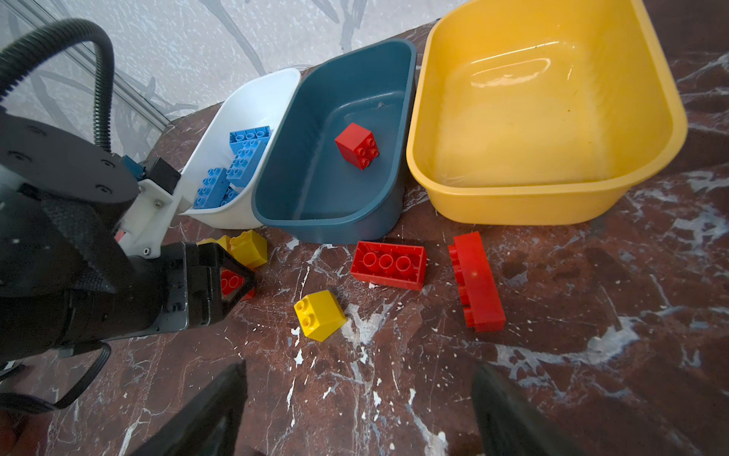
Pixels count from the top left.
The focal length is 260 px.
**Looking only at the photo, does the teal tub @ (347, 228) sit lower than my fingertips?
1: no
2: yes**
1

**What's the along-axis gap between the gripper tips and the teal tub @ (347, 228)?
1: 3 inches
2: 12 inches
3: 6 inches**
3

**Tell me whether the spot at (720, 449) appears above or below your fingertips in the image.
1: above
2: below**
2

